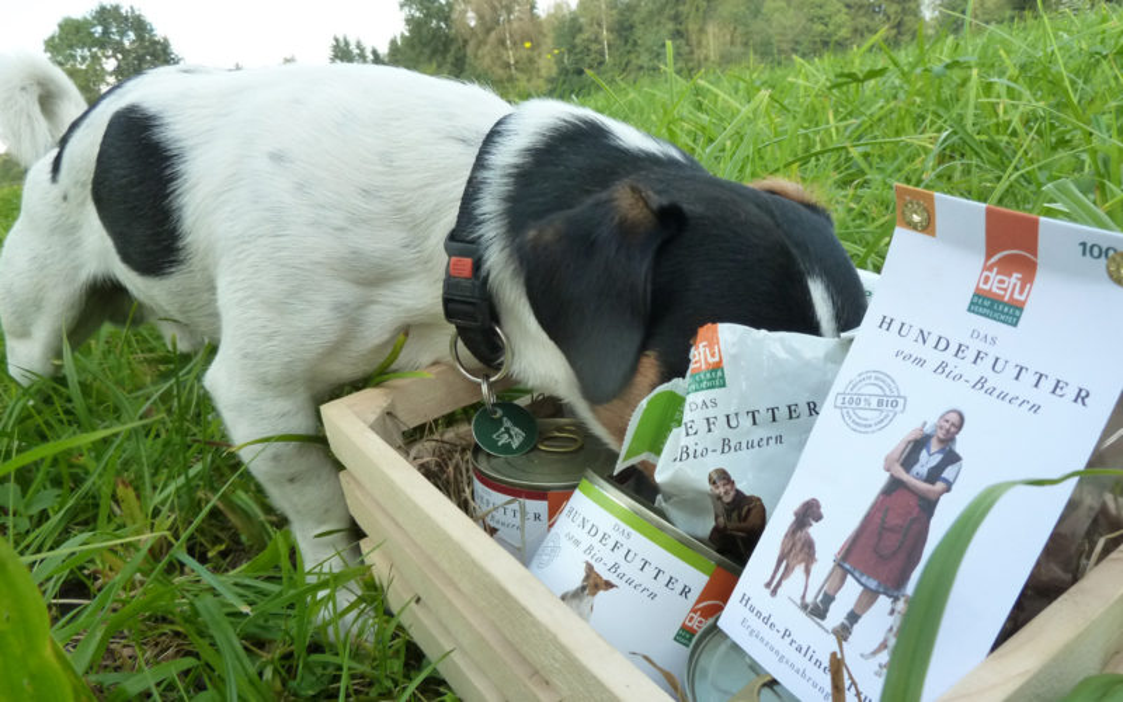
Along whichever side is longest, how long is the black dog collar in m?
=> 0.130 m
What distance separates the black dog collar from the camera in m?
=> 0.612 m
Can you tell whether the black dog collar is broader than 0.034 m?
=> no
